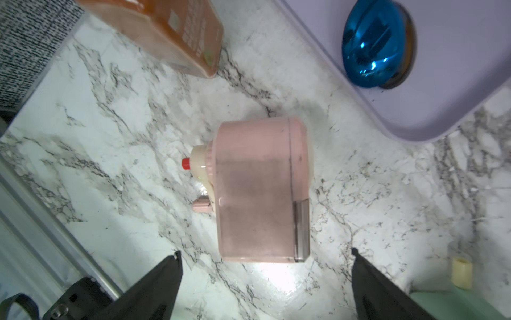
(1) What translation of the gripper, in its own frame, lands the fingertips on the lilac tray at pixel (456, 91)? Tell me briefly.
Solution: 15.1 centimeters right, 7.2 centimeters up and 8.4 centimeters forward from the fingertips.
(2) to reach the jar at pixel (165, 33) the gripper should move how much each direction in its frame
Tell me briefly.
Solution: 5.2 centimeters left, 10.3 centimeters up and 5.5 centimeters forward, gripper frame.
